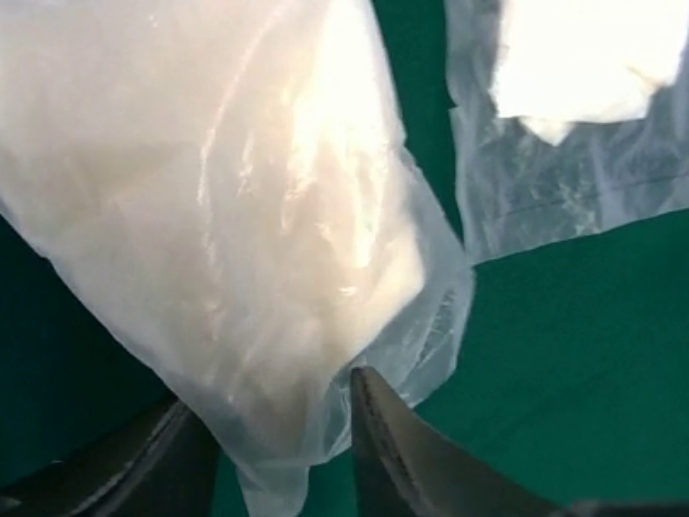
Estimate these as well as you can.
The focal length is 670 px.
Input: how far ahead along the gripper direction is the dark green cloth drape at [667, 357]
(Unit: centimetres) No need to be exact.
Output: 5 centimetres
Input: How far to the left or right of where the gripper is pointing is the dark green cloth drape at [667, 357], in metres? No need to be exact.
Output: Right 0.13 metres
